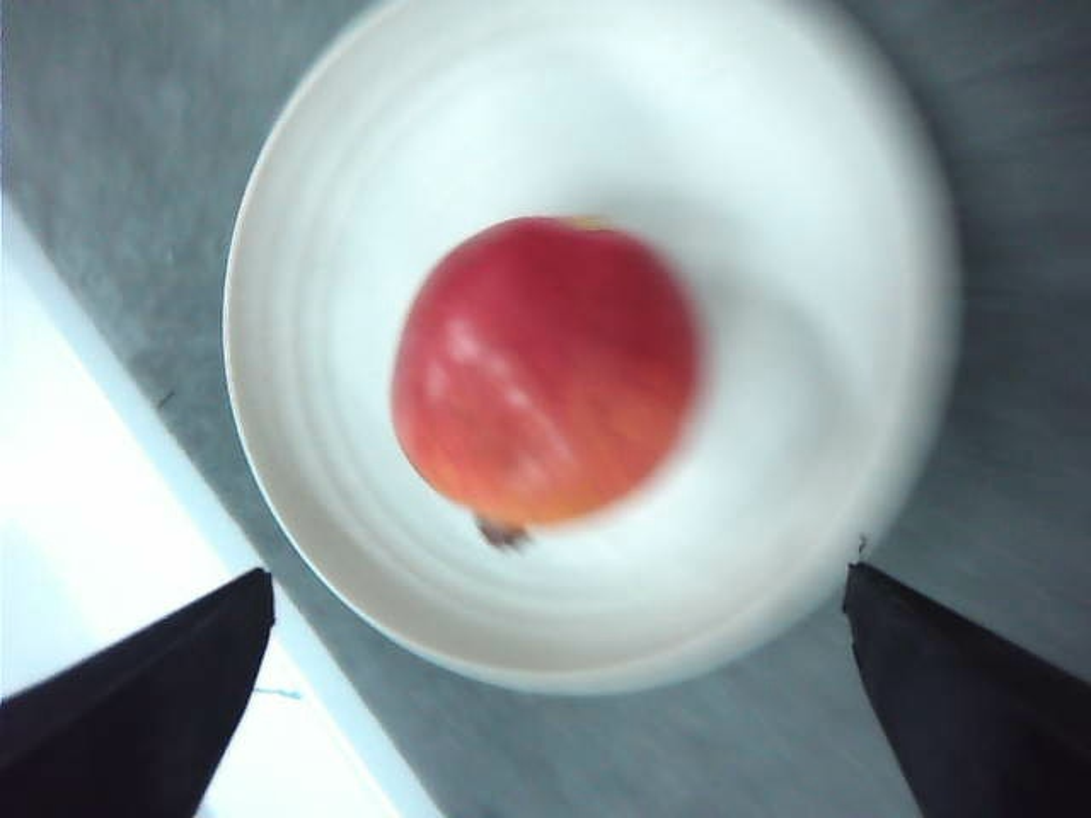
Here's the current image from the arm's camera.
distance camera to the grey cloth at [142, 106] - 10.3 inches
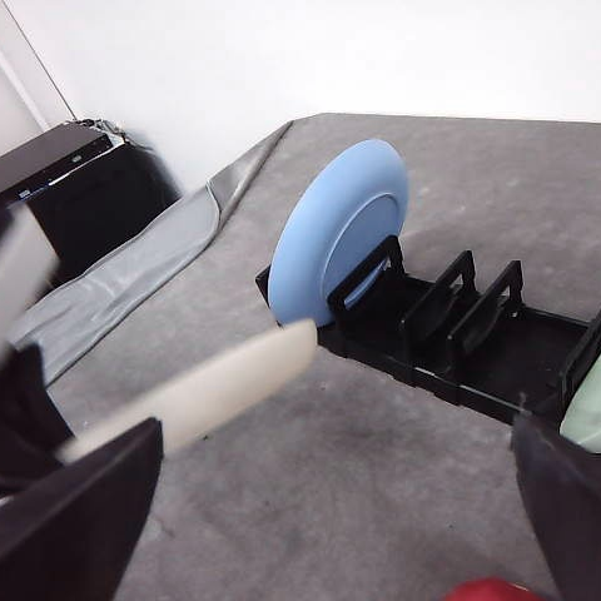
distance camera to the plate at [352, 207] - 18.9 inches
